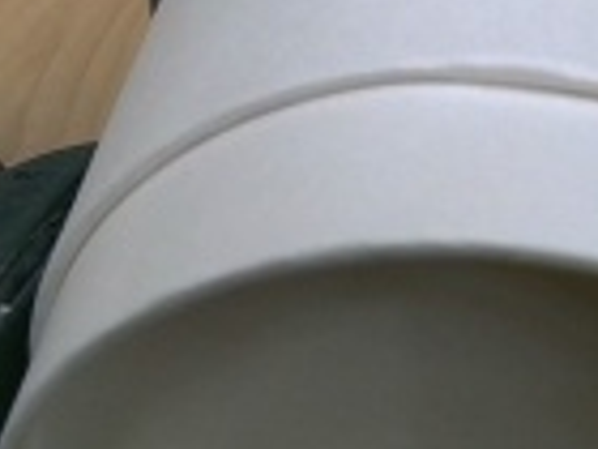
What's the distance to point (284, 399) from the camera position? Tell me briefly.

From the lens, point (284, 399) is about 7.1 cm away.

Estimate the distance from the camera to point (232, 369). Tell me briefly.

The depth of point (232, 369) is 7.0 cm.

Estimate depth: point (518, 62). Answer in a sentence.

Relative to the camera, point (518, 62) sits at a depth of 5.9 cm.

Give me the range from the camera to point (249, 130). Tell me briefly.

Point (249, 130) lies at roughly 6.1 cm from the camera.

